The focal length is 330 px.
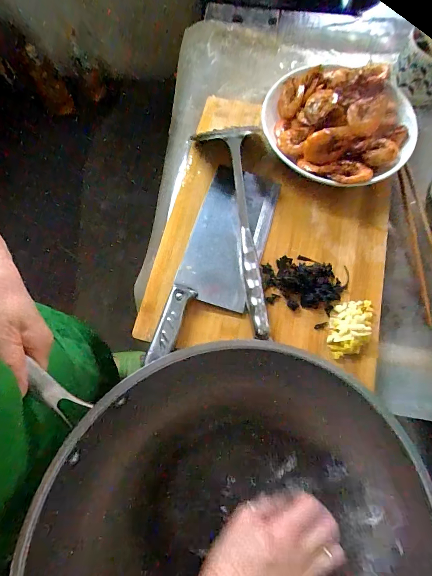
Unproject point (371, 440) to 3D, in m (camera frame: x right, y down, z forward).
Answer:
(0.161, 0.158, 0.337)

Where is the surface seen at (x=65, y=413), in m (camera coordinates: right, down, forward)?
(-0.126, 0.105, 0.274)

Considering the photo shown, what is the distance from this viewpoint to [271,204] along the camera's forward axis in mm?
436

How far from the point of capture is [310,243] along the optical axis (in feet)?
1.37

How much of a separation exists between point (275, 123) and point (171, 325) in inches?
13.18

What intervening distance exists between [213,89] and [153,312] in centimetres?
38.7

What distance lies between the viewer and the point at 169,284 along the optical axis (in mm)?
410

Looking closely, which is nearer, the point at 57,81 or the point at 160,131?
the point at 57,81

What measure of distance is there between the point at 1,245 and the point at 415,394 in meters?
0.45

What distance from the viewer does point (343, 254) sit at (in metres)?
0.42

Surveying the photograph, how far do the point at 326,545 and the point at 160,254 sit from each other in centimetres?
35.8

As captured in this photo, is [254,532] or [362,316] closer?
[254,532]

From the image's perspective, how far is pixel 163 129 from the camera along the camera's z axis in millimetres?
295

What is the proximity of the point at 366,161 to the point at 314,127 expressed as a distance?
80mm

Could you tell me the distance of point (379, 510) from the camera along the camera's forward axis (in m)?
0.33

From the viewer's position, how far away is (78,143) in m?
0.32

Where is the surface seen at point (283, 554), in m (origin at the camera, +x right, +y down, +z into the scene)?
(0.061, 0.239, 0.293)

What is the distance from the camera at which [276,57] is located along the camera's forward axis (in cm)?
55.0

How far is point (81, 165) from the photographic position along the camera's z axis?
35.3cm

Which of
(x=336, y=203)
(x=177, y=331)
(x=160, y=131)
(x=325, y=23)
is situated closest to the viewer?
(x=160, y=131)

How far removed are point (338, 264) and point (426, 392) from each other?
0.18 meters

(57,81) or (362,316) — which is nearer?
(57,81)

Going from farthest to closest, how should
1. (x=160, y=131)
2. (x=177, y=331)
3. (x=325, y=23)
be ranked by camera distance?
(x=325, y=23)
(x=177, y=331)
(x=160, y=131)
